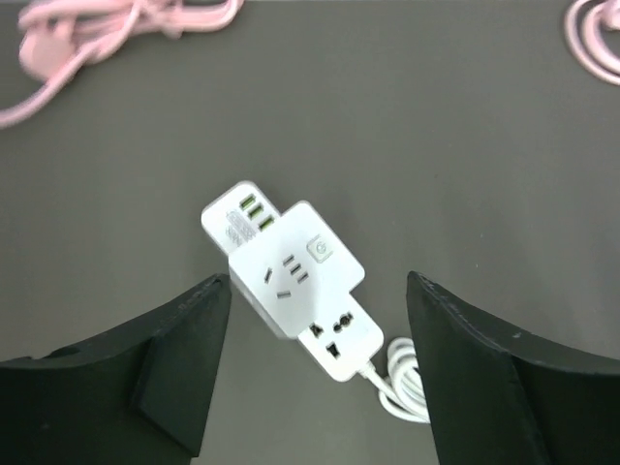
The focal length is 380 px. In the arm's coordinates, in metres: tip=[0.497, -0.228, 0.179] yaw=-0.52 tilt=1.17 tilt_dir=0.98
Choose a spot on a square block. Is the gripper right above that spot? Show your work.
Square block: pixel (295, 271)
Where the gripper would land: (292, 310)
Offset right in the image: about 0.002 m
Offset up in the image: about 0.028 m
Image right, in the arm's axes = (cos(yaw), sin(yaw)) = (cos(-0.52), sin(-0.52)) = (0.868, -0.497)
Image up, in the arm's axes = (-sin(yaw), cos(yaw)) = (0.497, 0.868)
Move = offset right * image right + offset up * image up = 0.002 * (0.868, -0.497) + 0.028 * (0.497, 0.868) = (0.016, 0.023) m
New position = tip + move = (0.497, -0.228) + (0.016, 0.023) = (0.513, -0.205) m
Length of the move = sqrt(0.016^2 + 0.023^2) = 0.028 m
Lined up (within 0.02 m)? 0.028 >= 0.02, so no
